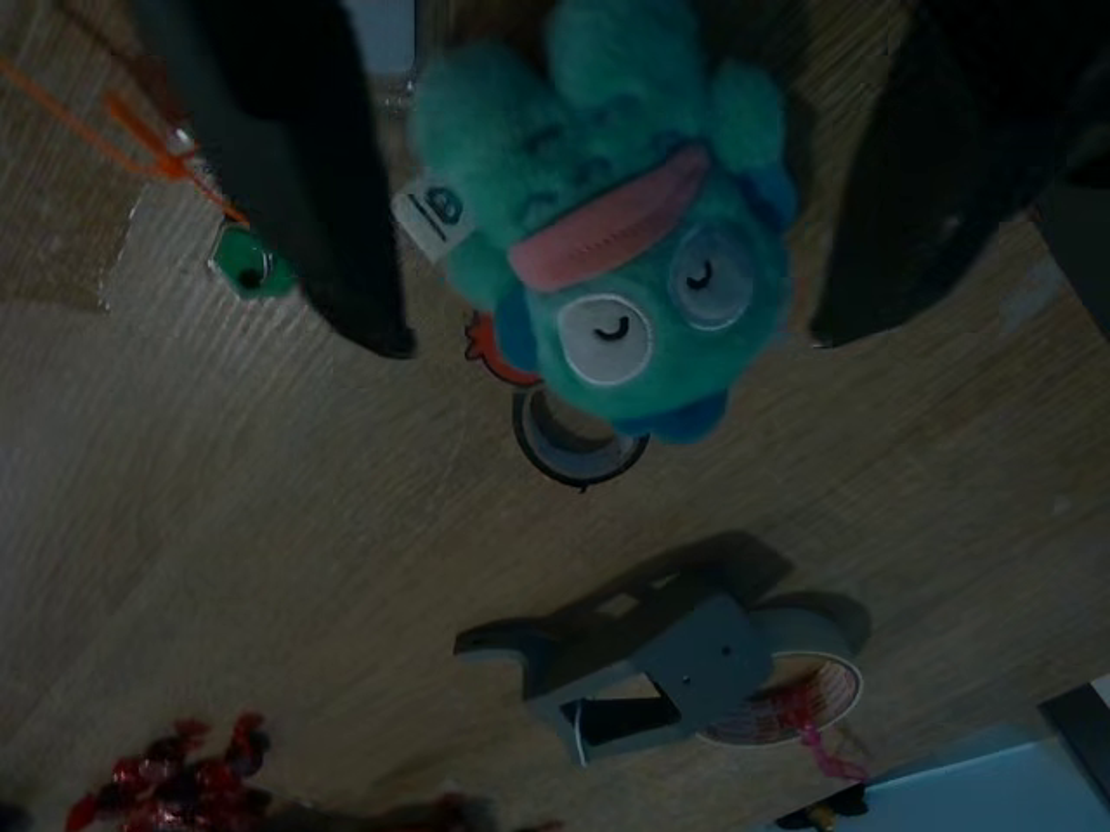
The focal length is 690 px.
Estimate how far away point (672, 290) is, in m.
0.15
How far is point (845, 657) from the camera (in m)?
0.31
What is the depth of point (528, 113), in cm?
14.2
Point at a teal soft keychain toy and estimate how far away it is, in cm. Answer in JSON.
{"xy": [626, 186], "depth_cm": 14.3}
